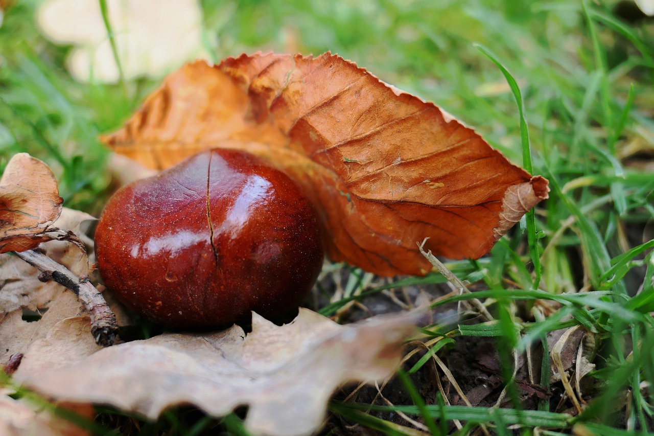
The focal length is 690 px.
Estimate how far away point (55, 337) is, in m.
0.096
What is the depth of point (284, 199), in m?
0.103
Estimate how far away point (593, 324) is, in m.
0.097
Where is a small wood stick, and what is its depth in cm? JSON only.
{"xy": [81, 291], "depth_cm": 9.9}
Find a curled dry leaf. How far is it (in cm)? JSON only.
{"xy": [343, 154], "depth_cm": 10.5}
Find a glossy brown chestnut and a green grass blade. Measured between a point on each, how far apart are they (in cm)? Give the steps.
Glossy brown chestnut: at (209, 242), depth ≈ 9.7 cm
Green grass blade: at (524, 159), depth ≈ 10.7 cm
Offset in the image plane ≈ 4.9 cm
Depth offset = 10.7 - 9.7 = 1.0 cm
Total distance = √(offset in the image plane² + depth offset²) = √(4.9² + 1.0²) = 5.0 cm
